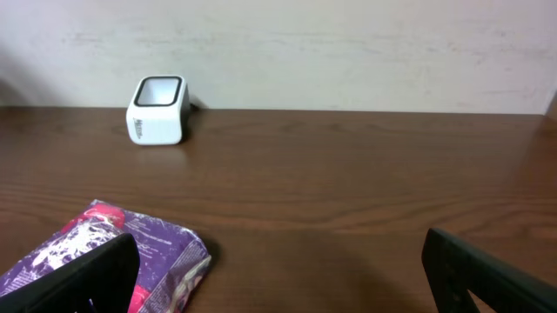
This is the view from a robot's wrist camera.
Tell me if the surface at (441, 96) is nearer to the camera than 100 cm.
yes
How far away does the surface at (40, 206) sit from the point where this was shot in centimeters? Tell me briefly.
Somewhere near 34.9 cm.
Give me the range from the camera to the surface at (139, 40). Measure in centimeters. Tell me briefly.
Around 54.4 cm.
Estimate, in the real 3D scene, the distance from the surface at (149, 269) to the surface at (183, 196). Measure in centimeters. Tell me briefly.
Just about 16.2 cm.
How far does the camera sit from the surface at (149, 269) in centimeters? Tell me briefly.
Close to 20.7 cm.
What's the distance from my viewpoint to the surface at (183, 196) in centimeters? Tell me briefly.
Maybe 36.4 cm.
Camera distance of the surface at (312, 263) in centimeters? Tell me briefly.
That's 27.9 cm.
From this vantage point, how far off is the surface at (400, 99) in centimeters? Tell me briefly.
Its depth is about 58.8 cm.
